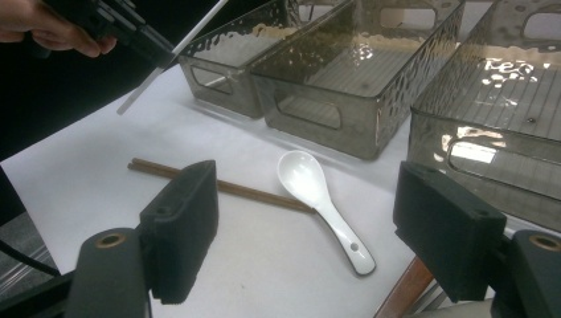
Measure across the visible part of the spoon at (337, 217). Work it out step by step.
Actual span ≈ 12.8 cm
Edge pixels: (284, 154), (374, 261)
Span in the image = √((374 − 284)² + (261 − 154)²) = 140 px
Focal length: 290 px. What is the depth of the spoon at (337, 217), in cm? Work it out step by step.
Distance from the camera = focal length × actual span ÷ span in the image = 290 × 12.8 ÷ 140 = 26.5 cm
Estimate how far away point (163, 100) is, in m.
0.484
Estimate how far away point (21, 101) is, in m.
0.784
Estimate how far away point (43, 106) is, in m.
0.803
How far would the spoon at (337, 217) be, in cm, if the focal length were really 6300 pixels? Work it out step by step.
Distance from the camera = focal length × actual span ÷ span in the image = 6300 × 12.8 ÷ 140 = 576.0 cm
